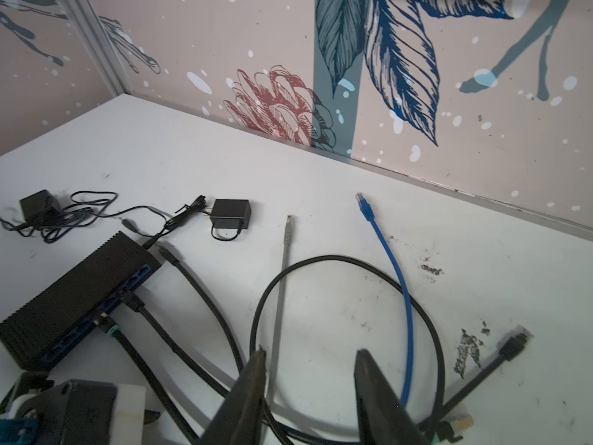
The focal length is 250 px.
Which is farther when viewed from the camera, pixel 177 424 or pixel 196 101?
pixel 196 101

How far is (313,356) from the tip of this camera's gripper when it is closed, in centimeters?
18.7

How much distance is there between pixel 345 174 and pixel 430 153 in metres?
0.147

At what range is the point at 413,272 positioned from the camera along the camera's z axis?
31.2 centimetres

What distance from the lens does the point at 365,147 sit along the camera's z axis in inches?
18.15

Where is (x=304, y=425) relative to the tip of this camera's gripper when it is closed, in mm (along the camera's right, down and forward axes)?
(3, 123, 134)

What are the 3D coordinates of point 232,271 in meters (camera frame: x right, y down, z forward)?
(-0.082, 0.059, 0.328)

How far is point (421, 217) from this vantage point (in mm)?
365

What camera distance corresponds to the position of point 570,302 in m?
0.277

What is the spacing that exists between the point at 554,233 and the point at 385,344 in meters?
0.299

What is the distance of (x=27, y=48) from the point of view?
0.536m

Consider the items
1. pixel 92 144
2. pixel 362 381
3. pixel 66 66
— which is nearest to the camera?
pixel 362 381

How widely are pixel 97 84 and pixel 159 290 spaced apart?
2.043ft

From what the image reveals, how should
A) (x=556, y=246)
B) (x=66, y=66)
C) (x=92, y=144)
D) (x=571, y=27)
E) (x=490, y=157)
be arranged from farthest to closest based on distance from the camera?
1. (x=66, y=66)
2. (x=92, y=144)
3. (x=490, y=157)
4. (x=556, y=246)
5. (x=571, y=27)

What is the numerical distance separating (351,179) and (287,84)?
0.208m

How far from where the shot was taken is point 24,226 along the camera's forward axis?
37.7 cm

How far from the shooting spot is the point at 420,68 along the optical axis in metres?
0.345

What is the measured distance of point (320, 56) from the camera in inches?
15.91

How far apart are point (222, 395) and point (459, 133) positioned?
0.446m

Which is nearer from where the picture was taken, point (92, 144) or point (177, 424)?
point (177, 424)

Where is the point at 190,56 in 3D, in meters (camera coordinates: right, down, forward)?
(-0.219, -0.325, 0.529)

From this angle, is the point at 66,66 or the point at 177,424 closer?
the point at 177,424

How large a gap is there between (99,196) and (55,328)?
0.728 feet

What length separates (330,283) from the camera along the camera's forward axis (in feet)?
1.018

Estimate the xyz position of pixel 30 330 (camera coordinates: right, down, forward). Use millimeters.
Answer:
(-271, 103, 272)

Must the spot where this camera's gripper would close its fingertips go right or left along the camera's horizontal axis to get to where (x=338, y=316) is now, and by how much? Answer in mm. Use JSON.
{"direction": "right", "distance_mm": 45}

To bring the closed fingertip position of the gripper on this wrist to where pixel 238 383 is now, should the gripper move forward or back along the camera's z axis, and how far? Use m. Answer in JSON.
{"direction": "back", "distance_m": 0.017}
